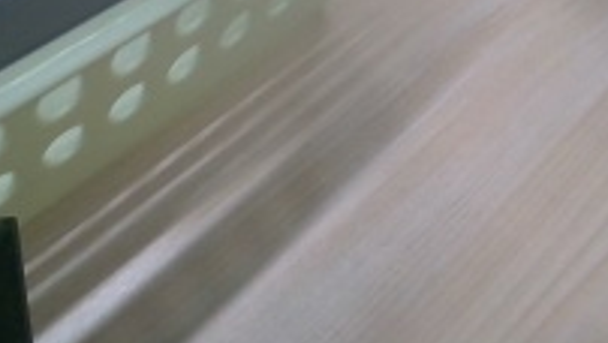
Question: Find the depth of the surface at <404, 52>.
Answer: About 7.2 in.

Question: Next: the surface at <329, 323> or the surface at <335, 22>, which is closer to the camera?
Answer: The surface at <329, 323>.

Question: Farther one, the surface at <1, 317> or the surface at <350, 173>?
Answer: The surface at <350, 173>.

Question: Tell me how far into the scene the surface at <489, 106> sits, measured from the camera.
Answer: About 7.1 in.

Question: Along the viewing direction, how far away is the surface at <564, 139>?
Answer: About 7.1 in.

